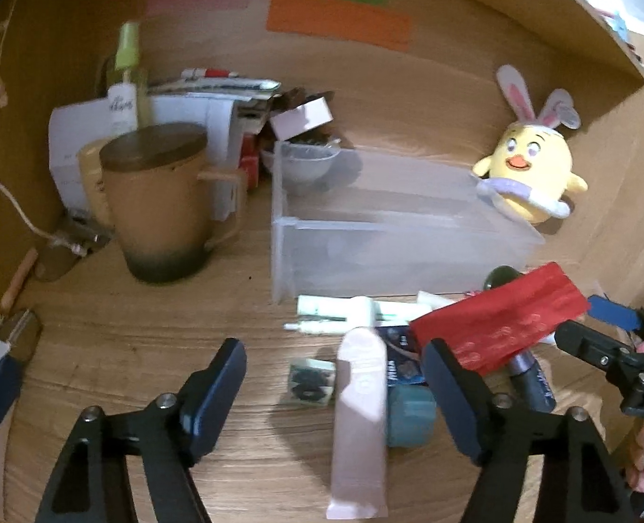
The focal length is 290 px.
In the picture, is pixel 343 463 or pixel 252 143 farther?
pixel 252 143

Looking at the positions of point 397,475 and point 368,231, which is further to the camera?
point 368,231

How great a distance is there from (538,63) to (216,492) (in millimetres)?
715

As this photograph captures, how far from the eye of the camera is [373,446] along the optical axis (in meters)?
0.134

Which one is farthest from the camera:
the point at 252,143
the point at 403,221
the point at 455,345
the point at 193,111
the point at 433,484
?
the point at 403,221

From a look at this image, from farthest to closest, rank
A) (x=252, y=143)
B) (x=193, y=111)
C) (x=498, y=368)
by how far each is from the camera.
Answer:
1. (x=252, y=143)
2. (x=193, y=111)
3. (x=498, y=368)

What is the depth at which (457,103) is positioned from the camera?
0.392m

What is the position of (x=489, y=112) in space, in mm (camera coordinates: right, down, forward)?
(296, -270, 404)

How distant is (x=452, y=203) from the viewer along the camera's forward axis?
0.370 metres

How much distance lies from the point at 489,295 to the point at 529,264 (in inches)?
8.67

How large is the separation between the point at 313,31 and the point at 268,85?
0.142 metres

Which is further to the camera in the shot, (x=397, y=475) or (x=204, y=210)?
(x=204, y=210)

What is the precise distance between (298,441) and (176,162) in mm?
189

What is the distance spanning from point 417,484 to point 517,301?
0.136 m

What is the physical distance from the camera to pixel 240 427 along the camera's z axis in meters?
0.145

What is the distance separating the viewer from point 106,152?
156 mm

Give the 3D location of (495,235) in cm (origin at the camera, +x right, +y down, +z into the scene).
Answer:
(14.4, -2.3, 21.0)

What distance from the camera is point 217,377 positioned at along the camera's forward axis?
0.082 metres

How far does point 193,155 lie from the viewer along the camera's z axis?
17.7 centimetres

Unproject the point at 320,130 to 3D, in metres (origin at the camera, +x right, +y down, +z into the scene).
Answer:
(-0.004, -0.197, 0.403)

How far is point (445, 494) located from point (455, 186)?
35.2cm

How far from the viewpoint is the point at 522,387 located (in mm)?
154

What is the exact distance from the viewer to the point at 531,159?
340mm
